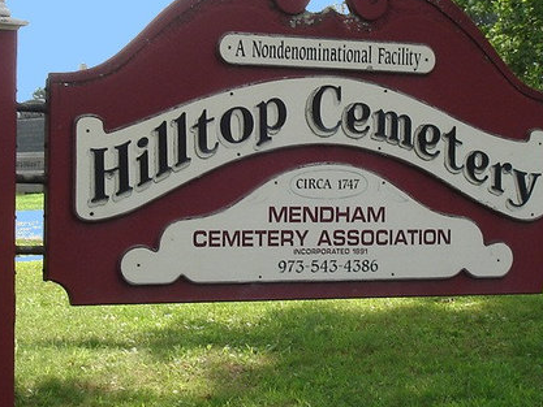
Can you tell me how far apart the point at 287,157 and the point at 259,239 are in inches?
13.9

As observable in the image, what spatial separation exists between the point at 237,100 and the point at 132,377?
328 cm

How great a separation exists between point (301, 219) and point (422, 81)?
824 mm

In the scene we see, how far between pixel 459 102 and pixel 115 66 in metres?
1.57

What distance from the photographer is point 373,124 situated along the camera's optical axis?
172 inches

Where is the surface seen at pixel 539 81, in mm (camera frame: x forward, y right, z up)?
(25191, 6505, 2966)

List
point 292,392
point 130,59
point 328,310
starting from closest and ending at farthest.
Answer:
1. point 130,59
2. point 292,392
3. point 328,310

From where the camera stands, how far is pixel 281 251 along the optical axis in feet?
13.9

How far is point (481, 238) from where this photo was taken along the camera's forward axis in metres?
4.67

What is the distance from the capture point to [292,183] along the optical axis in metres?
4.26

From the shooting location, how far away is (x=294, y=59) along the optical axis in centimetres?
421

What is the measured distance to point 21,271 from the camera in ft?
40.5

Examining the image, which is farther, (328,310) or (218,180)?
(328,310)

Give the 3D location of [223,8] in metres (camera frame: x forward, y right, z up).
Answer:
(4.11, -0.19, 0.77)

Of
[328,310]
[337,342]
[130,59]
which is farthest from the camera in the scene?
[328,310]

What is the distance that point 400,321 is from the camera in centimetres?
847

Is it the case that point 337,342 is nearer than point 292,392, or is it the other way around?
point 292,392

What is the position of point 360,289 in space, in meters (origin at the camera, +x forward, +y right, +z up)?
(4.38, 0.37, -0.36)

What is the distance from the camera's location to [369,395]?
6245 mm

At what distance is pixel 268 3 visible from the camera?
417cm

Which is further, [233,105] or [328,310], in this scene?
[328,310]

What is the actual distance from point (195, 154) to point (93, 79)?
0.49 m

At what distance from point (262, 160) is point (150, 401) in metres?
2.60
